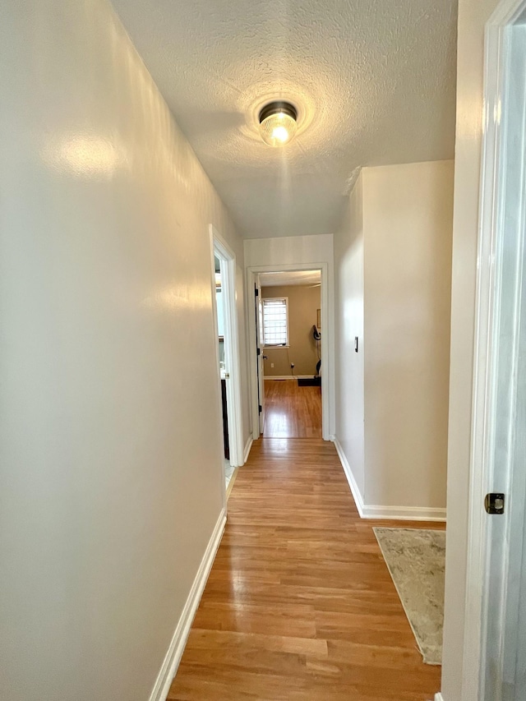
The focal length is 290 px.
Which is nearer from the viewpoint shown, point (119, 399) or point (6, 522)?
point (6, 522)

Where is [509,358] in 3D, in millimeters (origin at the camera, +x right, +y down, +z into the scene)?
(615, 20, 711)

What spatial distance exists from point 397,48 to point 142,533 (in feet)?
6.49

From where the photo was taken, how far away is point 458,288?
2.90 ft

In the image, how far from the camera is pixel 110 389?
840 mm

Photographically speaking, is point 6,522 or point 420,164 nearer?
point 6,522

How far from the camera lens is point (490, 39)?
68 centimetres

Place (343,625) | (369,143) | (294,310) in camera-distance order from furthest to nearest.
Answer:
(294,310)
(369,143)
(343,625)

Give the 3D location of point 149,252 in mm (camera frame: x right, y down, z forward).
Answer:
(-432, -374, 1092)

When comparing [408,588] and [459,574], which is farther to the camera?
[408,588]

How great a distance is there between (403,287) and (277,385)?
5.03 m

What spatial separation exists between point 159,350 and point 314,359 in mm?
6309

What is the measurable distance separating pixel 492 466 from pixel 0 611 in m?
1.10

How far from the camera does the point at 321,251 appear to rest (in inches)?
127

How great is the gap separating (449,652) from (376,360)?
1.39 metres

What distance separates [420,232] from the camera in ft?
6.05

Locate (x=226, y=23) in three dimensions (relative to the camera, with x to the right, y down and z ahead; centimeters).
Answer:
(-12, -109, 95)

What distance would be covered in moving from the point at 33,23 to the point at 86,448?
3.15 feet

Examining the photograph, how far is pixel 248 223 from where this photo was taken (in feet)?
9.21

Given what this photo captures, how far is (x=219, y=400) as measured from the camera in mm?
2031

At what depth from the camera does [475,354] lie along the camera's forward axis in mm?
774

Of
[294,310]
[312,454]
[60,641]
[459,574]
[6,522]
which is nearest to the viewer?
[6,522]

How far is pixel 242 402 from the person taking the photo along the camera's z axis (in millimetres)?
2943
